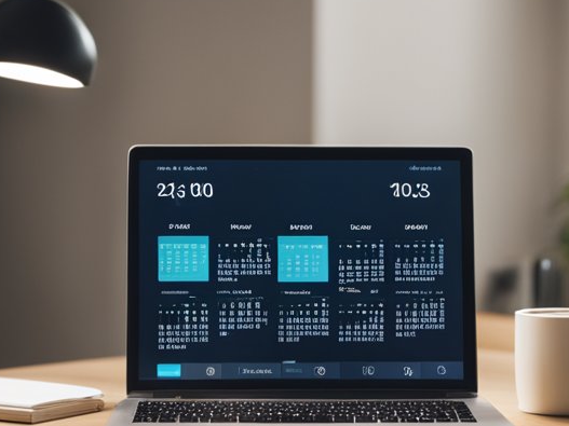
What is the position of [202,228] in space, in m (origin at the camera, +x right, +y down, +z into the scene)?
(-0.10, 0.02, 1.87)

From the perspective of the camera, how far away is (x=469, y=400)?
184 cm

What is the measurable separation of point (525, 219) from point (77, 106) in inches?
44.0

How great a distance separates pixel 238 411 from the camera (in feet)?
5.73

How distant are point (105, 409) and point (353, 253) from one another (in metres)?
0.36

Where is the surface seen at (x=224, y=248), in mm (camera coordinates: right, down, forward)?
(-72, 42, 1875)

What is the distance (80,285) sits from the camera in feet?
12.5

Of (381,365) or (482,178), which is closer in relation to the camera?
(381,365)

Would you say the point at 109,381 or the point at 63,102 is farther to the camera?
the point at 63,102

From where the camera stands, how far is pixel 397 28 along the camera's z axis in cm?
351

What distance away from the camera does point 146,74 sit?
364cm

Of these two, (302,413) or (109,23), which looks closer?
(302,413)

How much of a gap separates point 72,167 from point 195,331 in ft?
6.60

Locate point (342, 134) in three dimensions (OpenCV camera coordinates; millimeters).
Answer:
(125, -169, 3388)

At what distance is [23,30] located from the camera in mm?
1819

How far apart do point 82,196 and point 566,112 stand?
121cm

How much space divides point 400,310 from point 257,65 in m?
1.63

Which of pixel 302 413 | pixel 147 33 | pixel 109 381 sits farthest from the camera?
pixel 147 33

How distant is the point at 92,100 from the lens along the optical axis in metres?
3.75

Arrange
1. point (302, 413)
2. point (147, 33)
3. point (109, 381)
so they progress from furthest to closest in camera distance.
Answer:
point (147, 33) > point (109, 381) > point (302, 413)

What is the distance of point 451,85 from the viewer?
12.0 feet

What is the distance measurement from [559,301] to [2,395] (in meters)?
1.42

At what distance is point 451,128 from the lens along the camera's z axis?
12.0ft
